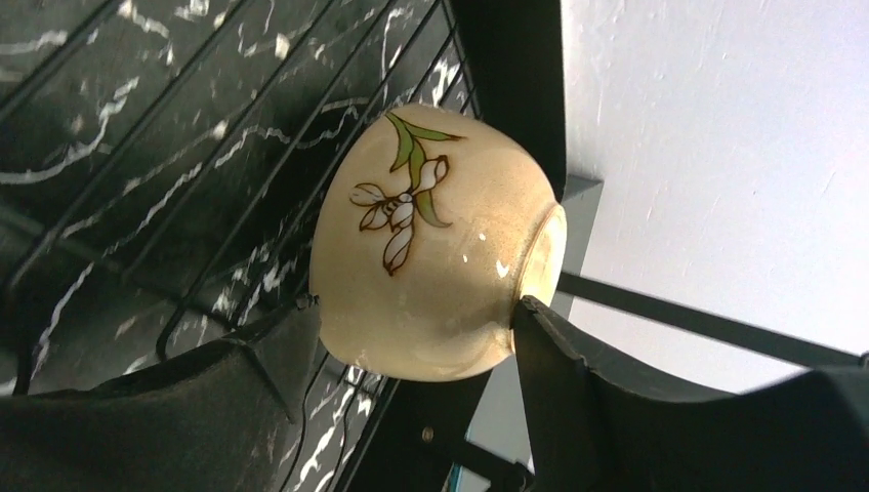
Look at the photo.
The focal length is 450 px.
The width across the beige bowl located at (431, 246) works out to 0.088m.
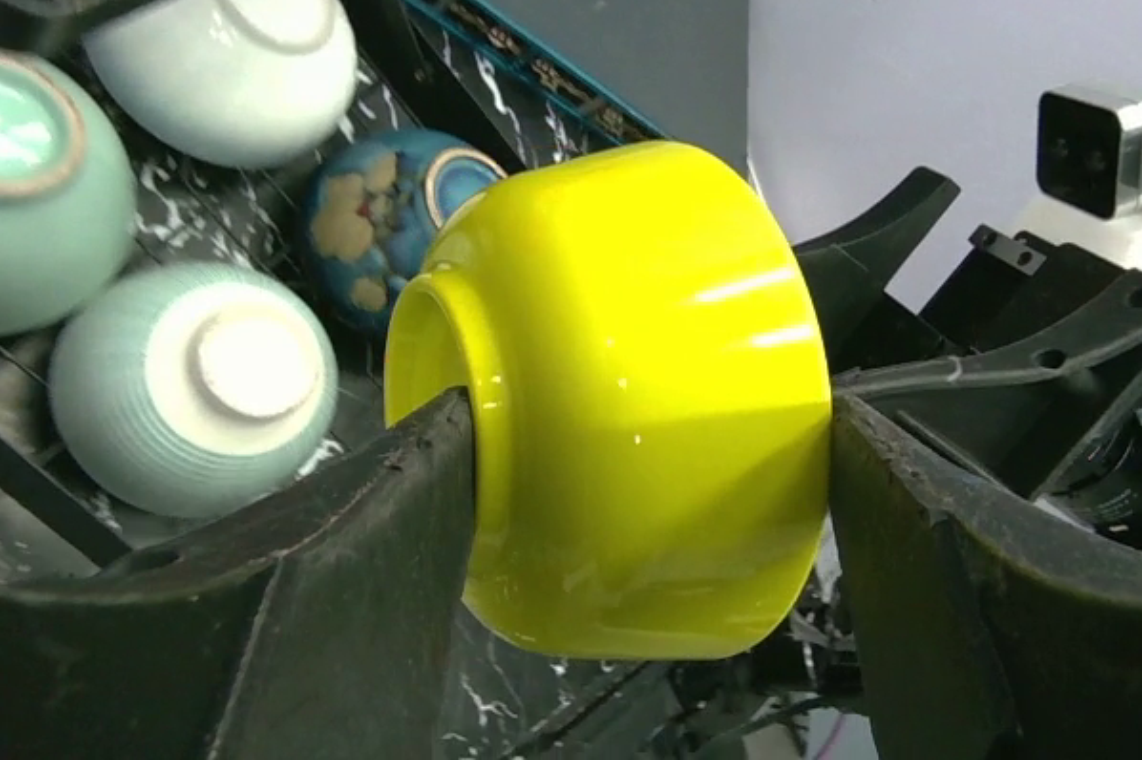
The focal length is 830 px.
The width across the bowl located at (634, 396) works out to 0.060m.
